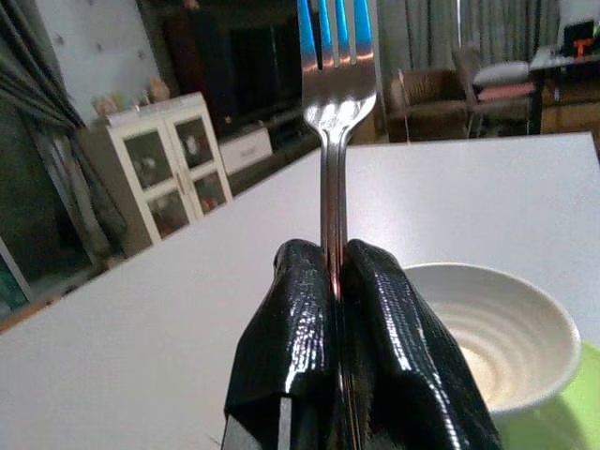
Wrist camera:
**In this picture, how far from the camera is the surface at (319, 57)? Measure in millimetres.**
About 129 mm.

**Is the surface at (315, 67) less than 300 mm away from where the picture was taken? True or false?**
True.

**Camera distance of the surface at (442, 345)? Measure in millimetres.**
About 62 mm.

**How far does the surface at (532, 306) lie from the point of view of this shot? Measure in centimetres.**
About 27.4 cm.

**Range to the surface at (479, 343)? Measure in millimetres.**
About 298 mm.

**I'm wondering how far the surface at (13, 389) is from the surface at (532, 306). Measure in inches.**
About 18.7 in.

